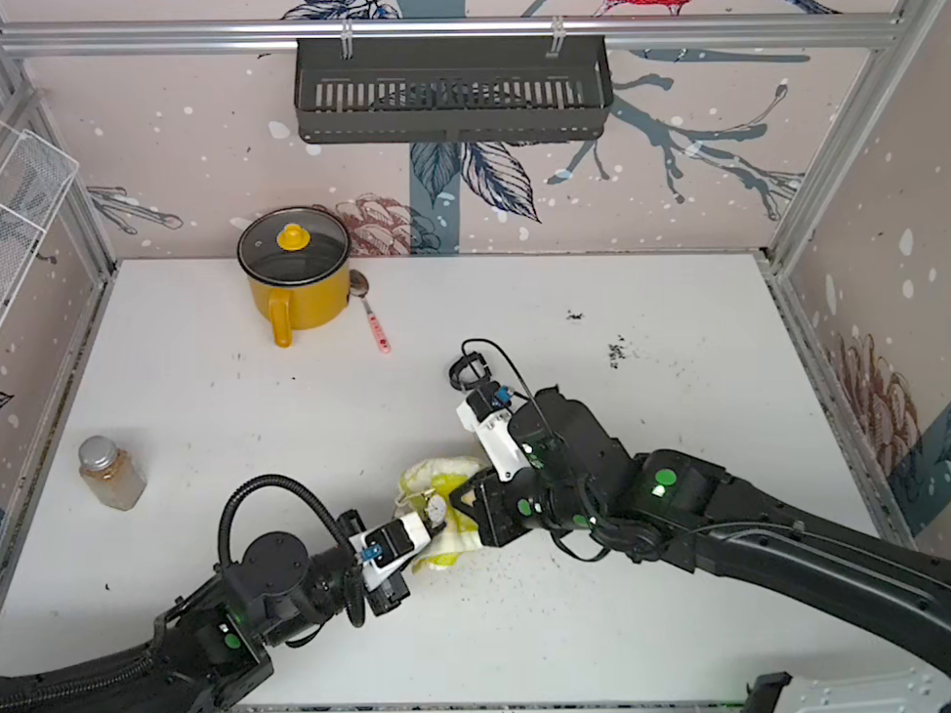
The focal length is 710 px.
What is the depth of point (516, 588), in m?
0.873
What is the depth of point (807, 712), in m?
0.612
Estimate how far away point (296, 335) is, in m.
1.088
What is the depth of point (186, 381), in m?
1.086
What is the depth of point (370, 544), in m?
0.623
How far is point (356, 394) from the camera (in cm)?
107.3
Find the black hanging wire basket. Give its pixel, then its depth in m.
(555, 87), 0.953 m
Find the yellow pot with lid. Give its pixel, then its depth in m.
(296, 272), 1.050 m
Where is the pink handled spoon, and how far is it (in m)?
(359, 282), 1.185 m
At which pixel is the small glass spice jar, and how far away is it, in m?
(110, 471), 0.881 m
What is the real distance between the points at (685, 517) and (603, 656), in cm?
38.2
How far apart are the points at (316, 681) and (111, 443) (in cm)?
37.7
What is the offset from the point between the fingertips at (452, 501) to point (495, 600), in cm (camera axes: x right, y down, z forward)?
5.9, 14.6, 10.2
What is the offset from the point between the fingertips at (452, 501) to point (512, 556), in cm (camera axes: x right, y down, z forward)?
8.4, 10.3, 13.4
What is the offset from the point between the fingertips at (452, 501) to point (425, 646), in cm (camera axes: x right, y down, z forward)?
-2.7, 19.0, 7.7
